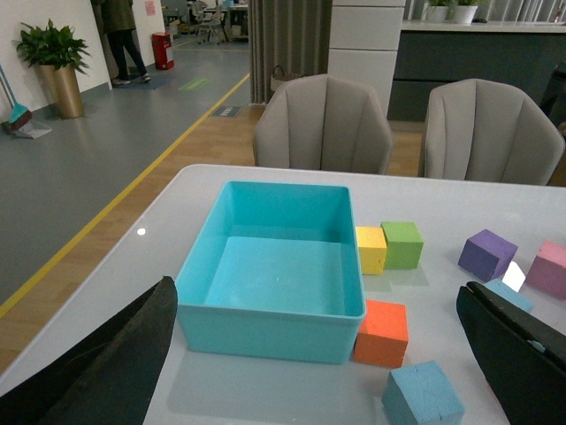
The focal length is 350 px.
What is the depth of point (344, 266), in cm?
59.7
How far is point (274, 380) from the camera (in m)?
0.444
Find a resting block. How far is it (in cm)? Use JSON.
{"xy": [486, 257], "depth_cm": 57.2}
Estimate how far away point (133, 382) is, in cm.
7.8
